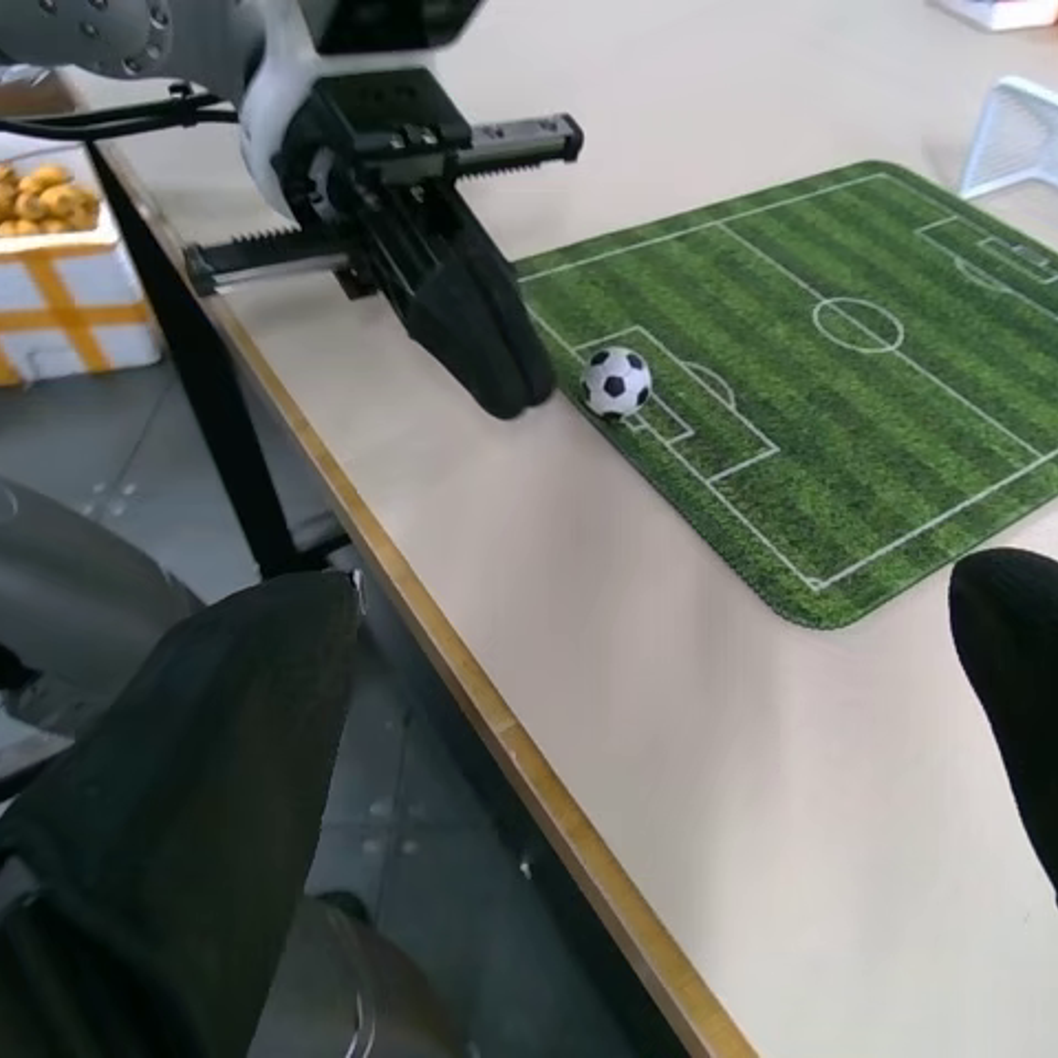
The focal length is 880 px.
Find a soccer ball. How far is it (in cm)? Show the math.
Pixel: (618, 384)
Edge pixels: (617, 347), (617, 417)
Span in the image = 417 - 347 = 70 px
True span ~ 2.3 cm
Distance from the camera = focal length * true span / span in the image = 880 * 2.3 / 70 = 28.9 cm
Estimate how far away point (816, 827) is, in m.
0.198
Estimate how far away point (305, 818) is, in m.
0.083
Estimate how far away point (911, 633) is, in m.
0.237
